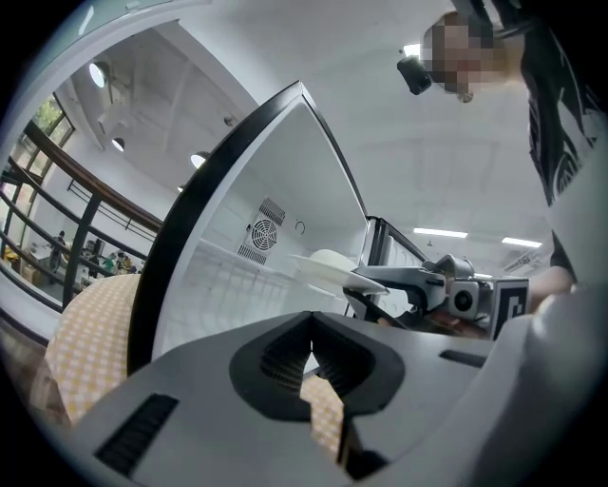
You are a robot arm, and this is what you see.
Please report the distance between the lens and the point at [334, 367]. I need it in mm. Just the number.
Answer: 78
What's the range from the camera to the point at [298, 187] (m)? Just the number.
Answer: 0.357
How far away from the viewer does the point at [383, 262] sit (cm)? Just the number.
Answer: 37.4
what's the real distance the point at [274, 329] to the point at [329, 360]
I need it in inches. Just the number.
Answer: 1.8
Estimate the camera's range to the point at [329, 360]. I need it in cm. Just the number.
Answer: 8.3
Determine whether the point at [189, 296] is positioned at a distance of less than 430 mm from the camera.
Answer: yes
